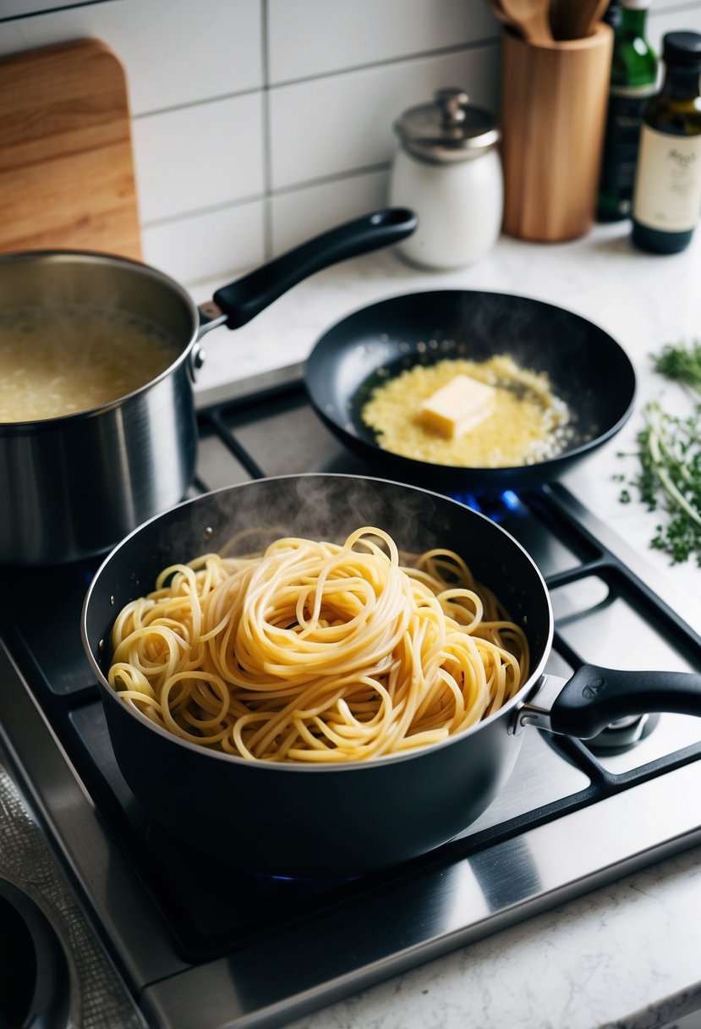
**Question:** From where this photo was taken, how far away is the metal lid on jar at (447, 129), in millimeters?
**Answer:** 1381 millimeters or so.

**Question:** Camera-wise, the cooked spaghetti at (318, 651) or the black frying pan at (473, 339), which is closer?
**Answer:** The cooked spaghetti, by the look of it.

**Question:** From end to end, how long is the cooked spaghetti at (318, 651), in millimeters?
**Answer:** 234 millimeters end to end.

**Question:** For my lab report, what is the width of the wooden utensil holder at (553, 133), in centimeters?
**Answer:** 8.2 centimeters

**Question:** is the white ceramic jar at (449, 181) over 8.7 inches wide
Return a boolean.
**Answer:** false

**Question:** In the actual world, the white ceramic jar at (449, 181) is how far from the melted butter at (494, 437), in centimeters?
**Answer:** I get 25.4 centimeters.

